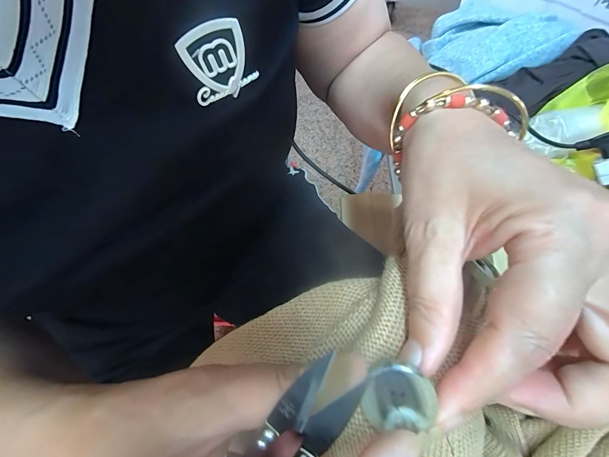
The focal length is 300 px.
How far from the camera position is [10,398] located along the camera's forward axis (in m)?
0.133

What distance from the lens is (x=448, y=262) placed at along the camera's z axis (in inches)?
4.43

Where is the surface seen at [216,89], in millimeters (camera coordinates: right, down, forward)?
(-48, -76, 165)

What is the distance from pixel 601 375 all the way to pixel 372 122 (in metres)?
0.194

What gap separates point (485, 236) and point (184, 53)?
159 mm

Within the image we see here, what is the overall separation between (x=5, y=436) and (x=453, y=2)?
8.532 feet

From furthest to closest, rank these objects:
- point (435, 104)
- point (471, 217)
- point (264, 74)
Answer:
1. point (264, 74)
2. point (435, 104)
3. point (471, 217)

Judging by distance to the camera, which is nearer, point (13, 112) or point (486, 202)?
point (486, 202)

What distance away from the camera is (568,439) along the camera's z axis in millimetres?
186

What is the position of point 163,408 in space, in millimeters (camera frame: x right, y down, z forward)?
(-49, 62, 104)

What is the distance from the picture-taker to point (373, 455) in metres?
0.093

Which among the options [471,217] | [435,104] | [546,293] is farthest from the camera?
[435,104]

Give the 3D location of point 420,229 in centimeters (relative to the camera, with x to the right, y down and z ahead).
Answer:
(4.6, 0.0, 11.9)

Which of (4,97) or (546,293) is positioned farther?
(4,97)

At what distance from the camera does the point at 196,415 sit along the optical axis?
0.332 ft

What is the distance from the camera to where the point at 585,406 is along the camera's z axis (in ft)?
0.303

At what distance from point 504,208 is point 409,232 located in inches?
1.37

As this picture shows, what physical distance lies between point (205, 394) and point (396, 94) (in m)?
0.196

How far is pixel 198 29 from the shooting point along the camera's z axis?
0.477 feet

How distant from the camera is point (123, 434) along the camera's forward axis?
100mm

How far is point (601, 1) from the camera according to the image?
2.545ft

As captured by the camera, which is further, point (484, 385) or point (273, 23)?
point (273, 23)
